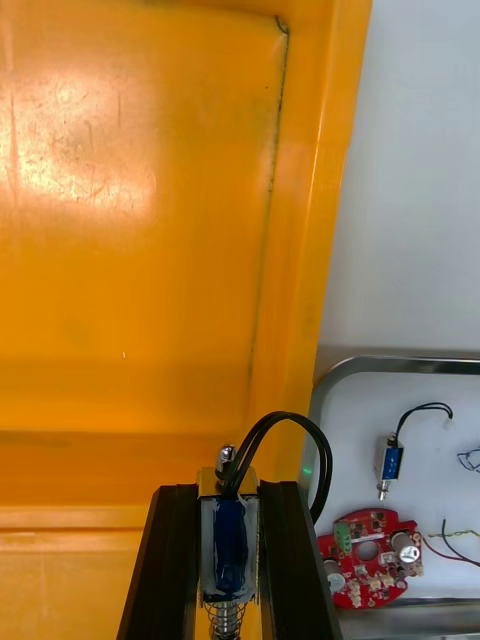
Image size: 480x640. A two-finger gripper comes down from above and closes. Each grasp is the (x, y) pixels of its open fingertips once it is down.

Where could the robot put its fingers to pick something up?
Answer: [[361, 458], [404, 461]]

